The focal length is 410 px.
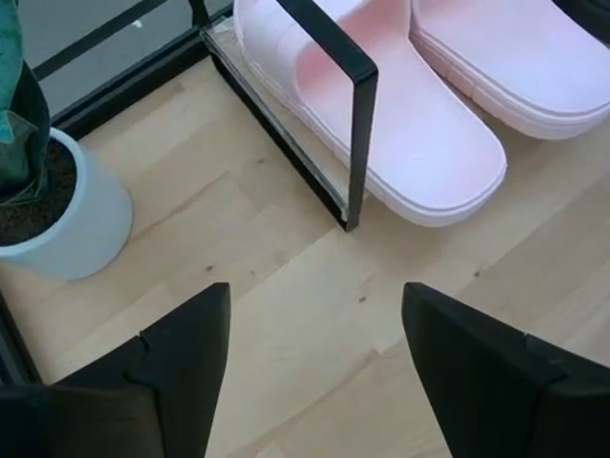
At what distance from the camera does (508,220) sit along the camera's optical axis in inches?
12.58

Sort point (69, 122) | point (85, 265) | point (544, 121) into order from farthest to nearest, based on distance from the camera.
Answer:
point (69, 122), point (85, 265), point (544, 121)

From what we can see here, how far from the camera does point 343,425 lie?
0.278 m

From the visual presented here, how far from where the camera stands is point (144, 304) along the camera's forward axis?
0.312m

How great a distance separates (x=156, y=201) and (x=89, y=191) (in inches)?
2.88

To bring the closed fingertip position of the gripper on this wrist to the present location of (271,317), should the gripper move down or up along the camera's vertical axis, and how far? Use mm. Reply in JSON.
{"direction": "down", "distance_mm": 45}

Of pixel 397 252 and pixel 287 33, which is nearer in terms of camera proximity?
pixel 287 33

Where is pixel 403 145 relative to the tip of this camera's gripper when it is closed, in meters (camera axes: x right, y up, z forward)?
(0.058, 0.073, 0.156)

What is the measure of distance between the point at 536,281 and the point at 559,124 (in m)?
0.112

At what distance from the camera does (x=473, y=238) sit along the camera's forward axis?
316 millimetres

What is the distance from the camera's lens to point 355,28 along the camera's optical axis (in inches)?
10.63

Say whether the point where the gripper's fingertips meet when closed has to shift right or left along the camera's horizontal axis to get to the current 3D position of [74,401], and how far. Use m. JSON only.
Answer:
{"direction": "left", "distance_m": 0.027}

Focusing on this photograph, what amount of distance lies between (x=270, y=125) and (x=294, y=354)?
0.181 meters

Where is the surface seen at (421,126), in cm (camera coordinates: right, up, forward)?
(7.4, 6.6, 26.9)

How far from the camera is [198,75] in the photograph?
37.9 centimetres

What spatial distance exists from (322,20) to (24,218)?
23.4 centimetres

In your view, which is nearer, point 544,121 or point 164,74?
point 544,121

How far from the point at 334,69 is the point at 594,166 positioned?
0.221m

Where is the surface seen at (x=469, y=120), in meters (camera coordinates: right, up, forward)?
(0.104, 0.069, 0.267)

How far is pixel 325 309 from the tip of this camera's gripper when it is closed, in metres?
0.198

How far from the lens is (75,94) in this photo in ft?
1.223

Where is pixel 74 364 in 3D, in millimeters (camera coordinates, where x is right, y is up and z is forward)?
(-175, -103, 300)

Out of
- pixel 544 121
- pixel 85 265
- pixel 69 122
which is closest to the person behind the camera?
pixel 544 121

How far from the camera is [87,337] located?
0.306m

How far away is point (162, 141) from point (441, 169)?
238 mm

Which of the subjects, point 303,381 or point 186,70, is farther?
point 186,70

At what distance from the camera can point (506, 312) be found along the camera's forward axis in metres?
0.297
